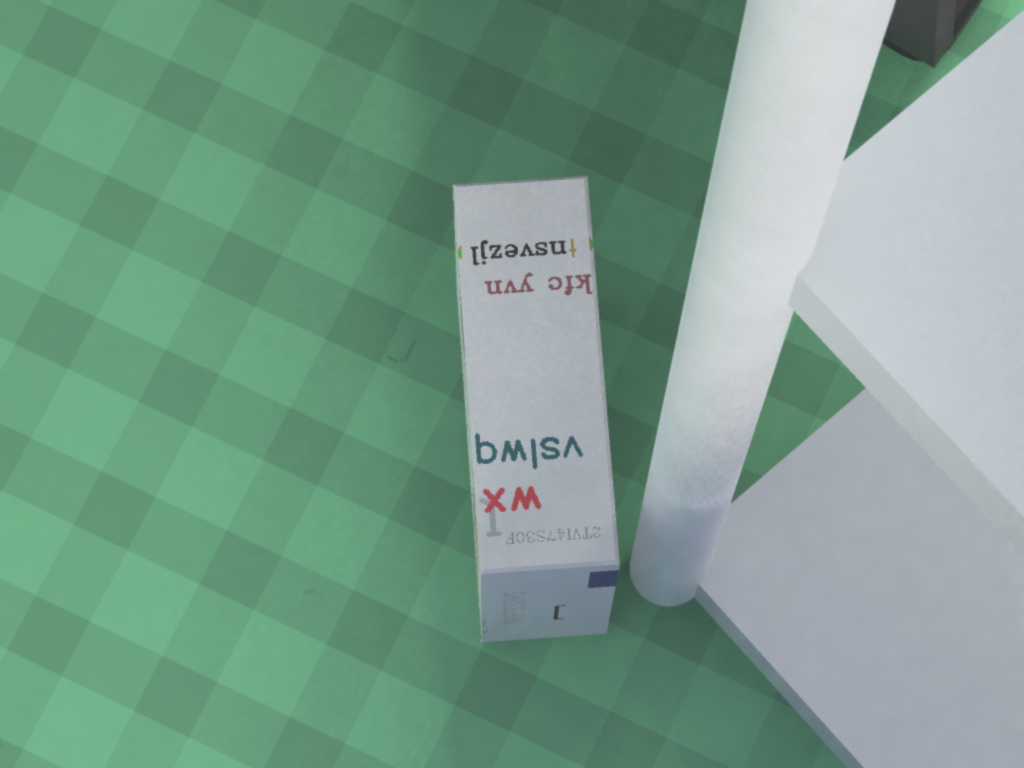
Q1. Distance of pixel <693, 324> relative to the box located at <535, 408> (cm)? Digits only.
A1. 13.5

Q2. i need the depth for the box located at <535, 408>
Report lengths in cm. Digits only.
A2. 61.9

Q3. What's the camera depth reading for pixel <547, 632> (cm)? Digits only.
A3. 67.6

